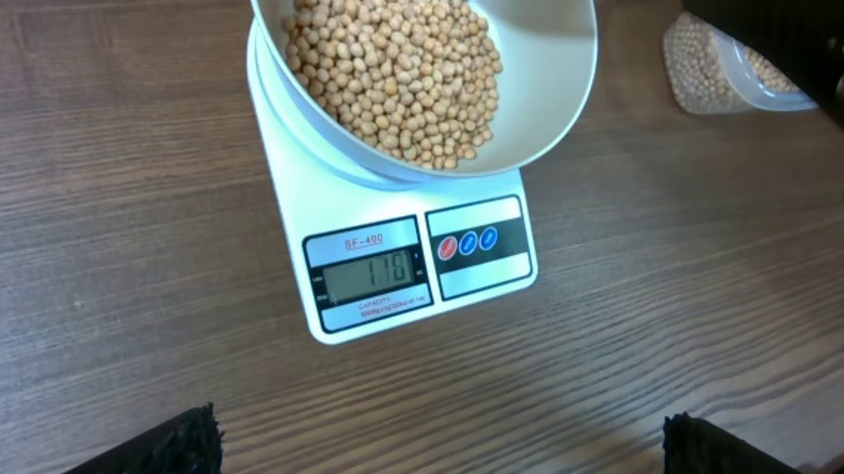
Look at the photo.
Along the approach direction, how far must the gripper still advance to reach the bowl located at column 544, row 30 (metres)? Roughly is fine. 0.23 m
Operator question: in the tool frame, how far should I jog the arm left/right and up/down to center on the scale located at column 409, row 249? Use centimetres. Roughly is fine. 3 cm to the left, 4 cm down
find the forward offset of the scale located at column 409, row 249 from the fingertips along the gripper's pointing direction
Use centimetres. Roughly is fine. 19 cm
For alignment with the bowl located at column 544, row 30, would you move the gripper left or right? right
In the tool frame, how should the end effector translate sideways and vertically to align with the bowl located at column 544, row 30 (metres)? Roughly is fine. 0.05 m to the right, 0.07 m up
